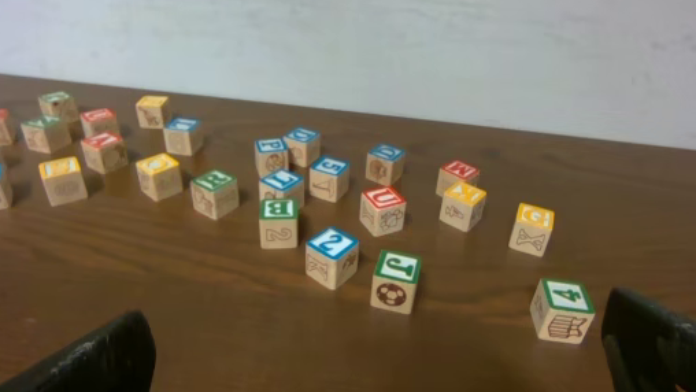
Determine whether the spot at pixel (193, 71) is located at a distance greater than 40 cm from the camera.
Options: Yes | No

Yes

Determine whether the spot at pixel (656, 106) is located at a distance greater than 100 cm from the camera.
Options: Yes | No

No

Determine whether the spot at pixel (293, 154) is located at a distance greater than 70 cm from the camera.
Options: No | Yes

No

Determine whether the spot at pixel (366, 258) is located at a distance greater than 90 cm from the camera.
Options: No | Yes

No

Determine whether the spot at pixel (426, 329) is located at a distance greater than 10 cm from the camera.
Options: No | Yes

Yes

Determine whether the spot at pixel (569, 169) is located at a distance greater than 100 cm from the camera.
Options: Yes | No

No

